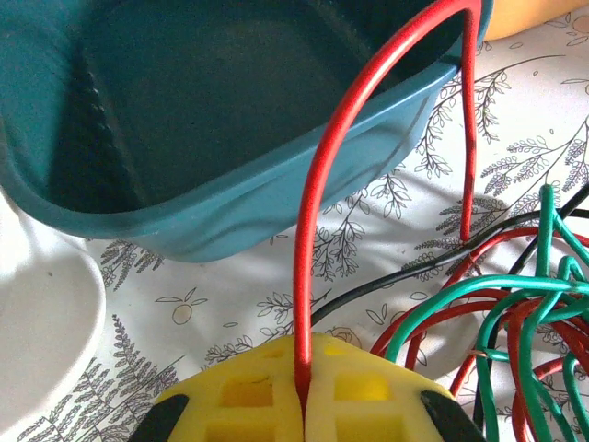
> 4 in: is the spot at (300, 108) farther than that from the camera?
Yep.
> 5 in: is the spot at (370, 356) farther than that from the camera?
Nope.
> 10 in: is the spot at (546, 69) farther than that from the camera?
Nope.
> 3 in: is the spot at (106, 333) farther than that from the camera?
Yep.
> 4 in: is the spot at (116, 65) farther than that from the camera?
Yep.
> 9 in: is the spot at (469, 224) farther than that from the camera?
Nope.
